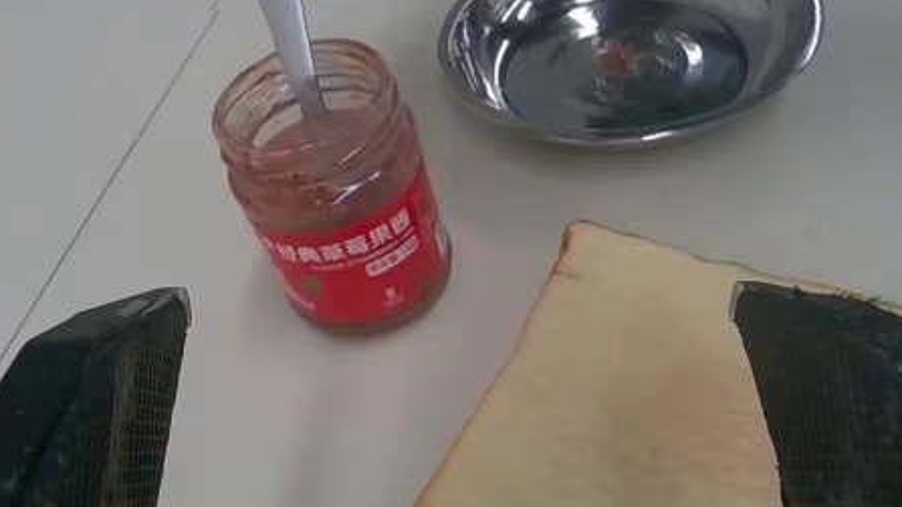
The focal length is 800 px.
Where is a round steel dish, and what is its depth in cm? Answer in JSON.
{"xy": [634, 25], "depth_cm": 32.1}
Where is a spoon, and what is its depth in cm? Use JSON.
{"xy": [287, 25], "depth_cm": 22.4}
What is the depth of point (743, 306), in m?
0.101
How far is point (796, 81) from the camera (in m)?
0.284
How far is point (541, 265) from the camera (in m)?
0.257
